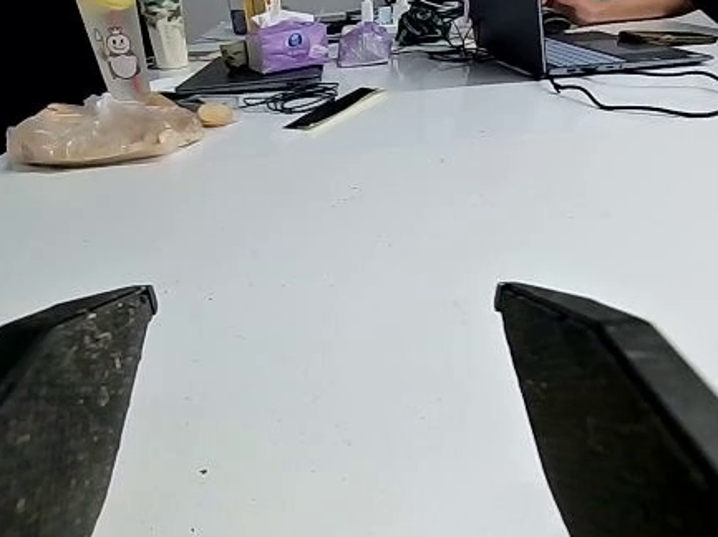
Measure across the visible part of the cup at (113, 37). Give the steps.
Actual span ≈ 6.8 cm
Endpoints: (90, 42), (142, 32)
Apparent span = √((142 - 90)² + (42 - 32)²) = 53 px
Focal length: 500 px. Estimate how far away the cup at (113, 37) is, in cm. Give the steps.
Distance = focal length × actual span / apparent span = 500 × 6.8 / 53 = 64.2 cm
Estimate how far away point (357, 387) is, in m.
0.23
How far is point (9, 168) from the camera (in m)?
0.57
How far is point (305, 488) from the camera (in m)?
0.19
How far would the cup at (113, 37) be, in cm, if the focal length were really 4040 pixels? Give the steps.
Distance = focal length × actual span / apparent span = 4040 × 6.8 / 53 = 518.3 cm
